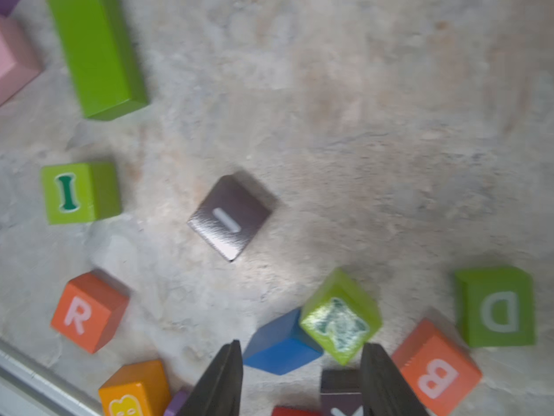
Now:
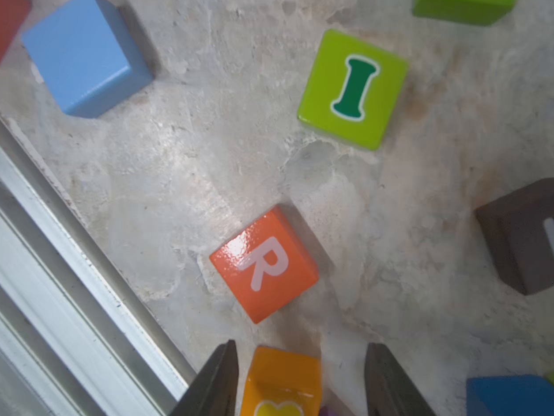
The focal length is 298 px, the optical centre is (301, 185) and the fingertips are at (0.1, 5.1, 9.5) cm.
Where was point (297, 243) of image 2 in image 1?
[96, 292]
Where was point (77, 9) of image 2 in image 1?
out of view
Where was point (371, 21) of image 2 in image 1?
[88, 137]
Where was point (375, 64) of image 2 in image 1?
[71, 173]
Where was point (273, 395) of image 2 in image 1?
[115, 395]
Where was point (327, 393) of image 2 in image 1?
[176, 379]
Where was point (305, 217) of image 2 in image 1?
[108, 272]
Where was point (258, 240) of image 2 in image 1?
[68, 302]
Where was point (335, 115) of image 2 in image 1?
[64, 212]
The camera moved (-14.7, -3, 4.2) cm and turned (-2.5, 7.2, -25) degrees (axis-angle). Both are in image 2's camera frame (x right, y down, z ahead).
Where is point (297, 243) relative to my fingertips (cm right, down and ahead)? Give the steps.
In image 1: (96, 292)
Lens distortion: small
Corrected for the turn = (96, 292) rotated by (2.5, -7.2, 25) degrees = (11, 175)
Disparity in x = 11 - 297 = -286 px
Pixels from centre = 11 - 301 = -290 px
Depth = (focal length * move right - pixels from centre * move ahead) / disparity = (298 * (-14.7) - (-290) * 4.2) / (-286) = (-4380.6 - (-1218)) / (-286) = -3162.6 / (-286) = 11.1 cm
Right of the camera ~ -0.1 cm
Down from the camera ~ 2.0 cm
Offset = (right, down, depth) - fingertips = (-0.1, 2.0, 11.1) - (0.1, 5.1, 9.5) = (-0.2, -3.1, 1.6) cm
Is that point where the fingertips would close? no
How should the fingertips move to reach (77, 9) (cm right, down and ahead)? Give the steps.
In image 1: out of view, so can't triangulate
Estimated depth ~ 10.4 cm
Right of the camera ~ -7.9 cm
Down from the camera ~ -5.7 cm
Offset = (right, down, depth) - fingertips = (-7.9, -5.7, 10.4) - (0.1, 5.1, 9.5) = (-8.0, -10.8, 0.9) cm
Is that point where the fingertips would close? no
